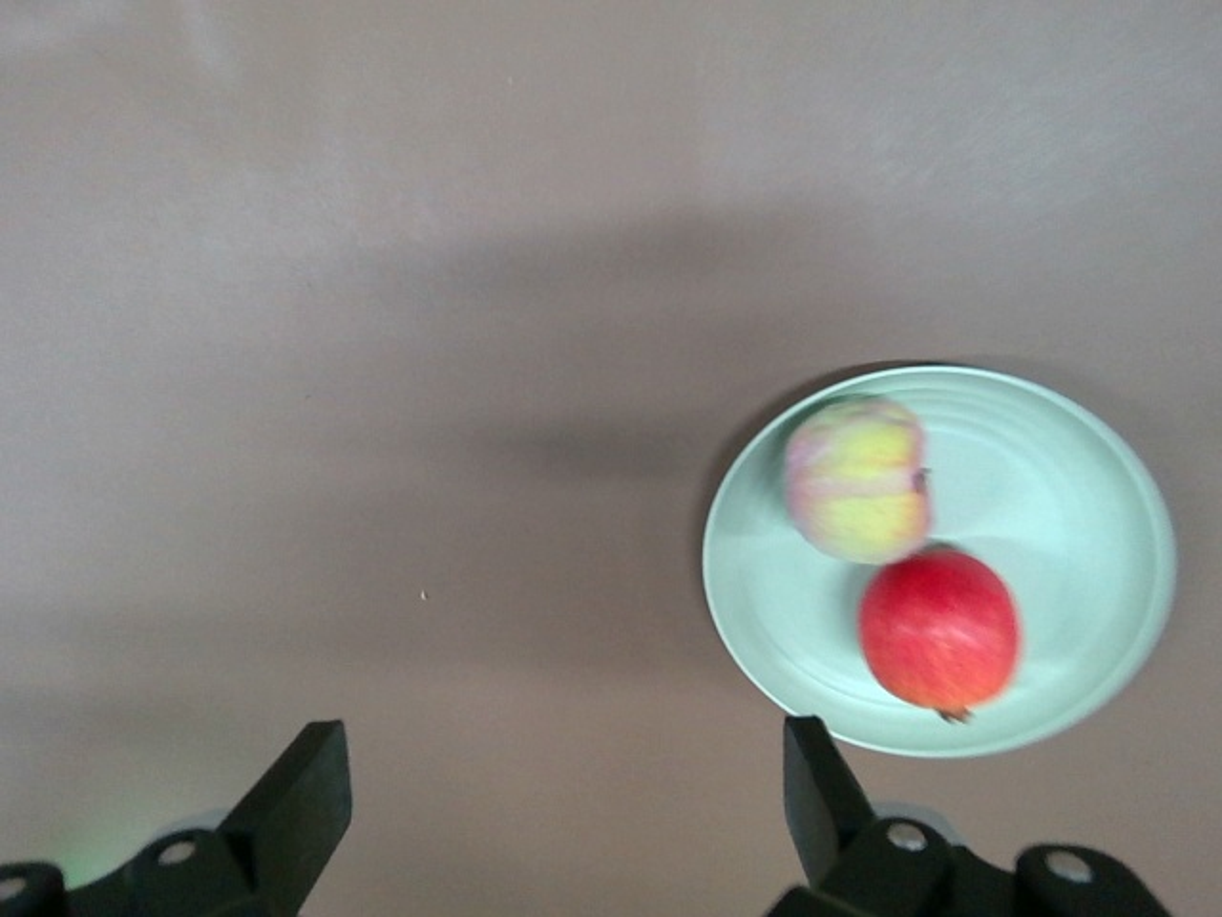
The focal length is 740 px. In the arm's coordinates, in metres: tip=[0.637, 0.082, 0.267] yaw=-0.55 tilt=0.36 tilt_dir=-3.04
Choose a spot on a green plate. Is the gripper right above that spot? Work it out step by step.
Green plate: at (1037, 488)
Going straight down, the gripper lands at: (730, 417)
Error right in the picture ≈ 0.155 m
Error up in the picture ≈ -0.023 m
Picture right, in the arm's axes = (cos(yaw), sin(yaw)) = (cos(-0.55), sin(-0.55)) = (0.853, -0.523)
Picture up, in the arm's axes = (-sin(yaw), cos(yaw)) = (0.523, 0.853)
Move = error right × picture right + error up × picture up = 0.155 × (0.853, -0.523) + (-0.023) × (0.523, 0.853) = (0.120, -0.101) m
Target = tip + move = (0.637, 0.082) + (0.120, -0.101) = (0.757, -0.019) m
Length of the move = √(0.120² + (-0.101)²) = 0.157 m
Lined up (within 0.02 m)? 0.157 ≥ 0.02, so no
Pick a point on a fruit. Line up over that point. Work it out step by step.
Fruit: at (940, 616)
Going straight down, the gripper lands at: (730, 417)
Error right in the picture ≈ 0.109 m
Error up in the picture ≈ -0.073 m
Picture right, in the arm's axes = (cos(yaw), sin(yaw)) = (cos(-0.55), sin(-0.55)) = (0.853, -0.523)
Picture up, in the arm's axes = (-sin(yaw), cos(yaw)) = (0.523, 0.853)
Move = error right × picture right + error up × picture up = 0.109 × (0.853, -0.523) + (-0.073) × (0.523, 0.853) = (0.055, -0.119) m
Target = tip + move = (0.637, 0.082) + (0.055, -0.119) = (0.692, -0.037) m
Length of the move = √(0.055² + (-0.119)²) = 0.131 m
Lined up already (within 0.02 m)? 0.131 ≥ 0.02, so no
